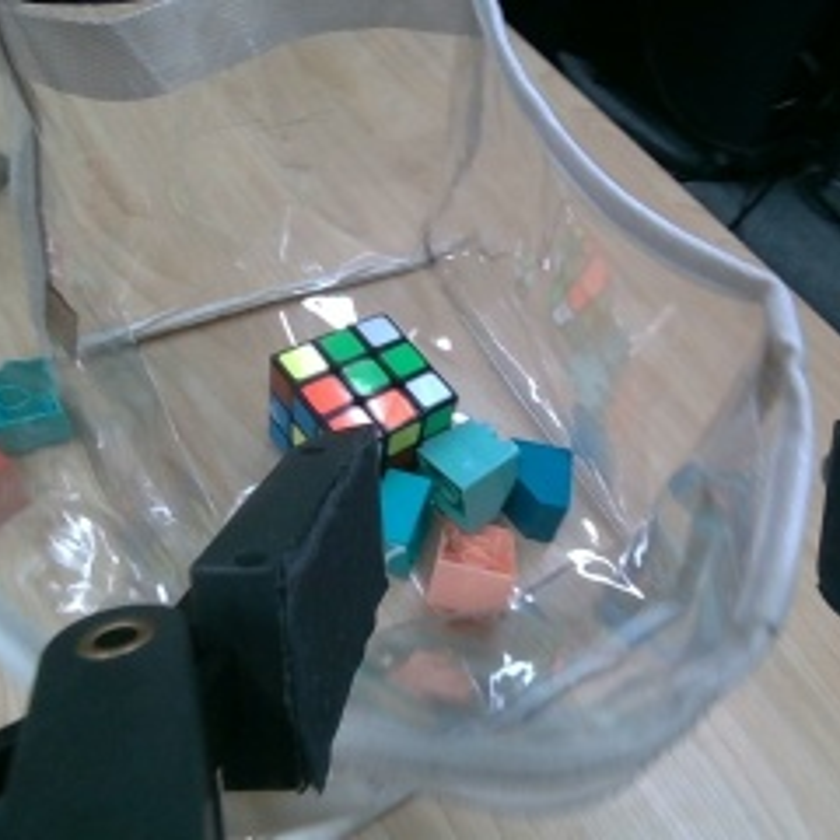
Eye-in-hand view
Camera distance of the multicoloured puzzle cube at column 355, row 376 in mm? Roughly is fine. Digits only. -> 306
How wide do my fingers need to spread to hold the teal block at column 470, row 460 in mm? Roughly is fine. Digits only. -> 39
how far is the teal block at column 470, row 460 from the multicoloured puzzle cube at column 355, row 376 in real life
(in mm) Roughly is fine. Digits only. -> 58
